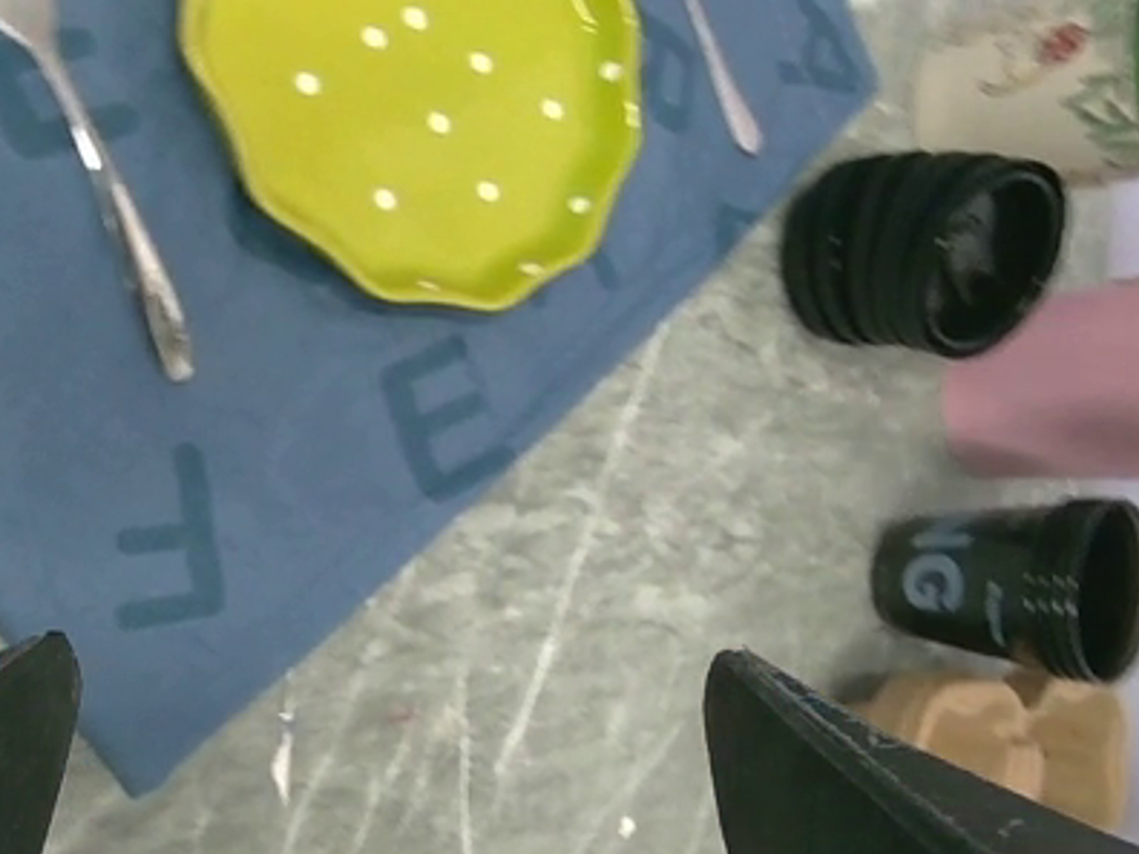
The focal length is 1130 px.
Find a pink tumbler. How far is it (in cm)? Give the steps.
Pixel: (1077, 398)
Opposite edges: (1118, 284), (1133, 476)
Span in pixels = √((1133 − 1118)² + (476 − 284)²) = 193 px
Actual span ≈ 10.1 cm
Distance = focal length × actual span / span in pixels = 1130 × 10.1 / 193 = 59.1 cm
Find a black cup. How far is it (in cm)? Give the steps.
Pixel: (1045, 588)
Opposite edges: (1013, 510), (1013, 659)
Span in pixels = 659 − 510 = 149 px
Actual span ≈ 7.2 cm
Distance = focal length × actual span / span in pixels = 1130 × 7.2 / 149 = 54.6 cm
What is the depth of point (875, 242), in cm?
49.6
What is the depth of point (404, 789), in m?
0.433
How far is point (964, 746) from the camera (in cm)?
57.9
